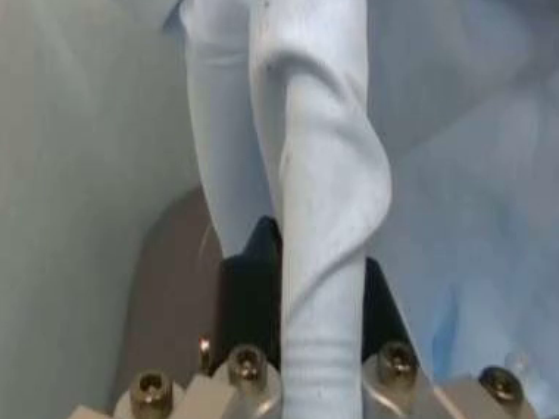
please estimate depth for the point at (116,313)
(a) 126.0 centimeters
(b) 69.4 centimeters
(b)
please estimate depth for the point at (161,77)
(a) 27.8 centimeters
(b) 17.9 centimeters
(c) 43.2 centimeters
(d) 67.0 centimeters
(d)
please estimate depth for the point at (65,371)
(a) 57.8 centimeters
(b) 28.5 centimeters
(a)
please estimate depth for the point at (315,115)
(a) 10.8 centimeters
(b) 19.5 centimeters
(a)
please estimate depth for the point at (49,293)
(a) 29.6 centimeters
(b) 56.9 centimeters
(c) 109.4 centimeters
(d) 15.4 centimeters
(b)
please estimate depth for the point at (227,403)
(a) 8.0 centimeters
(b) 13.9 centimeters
(a)
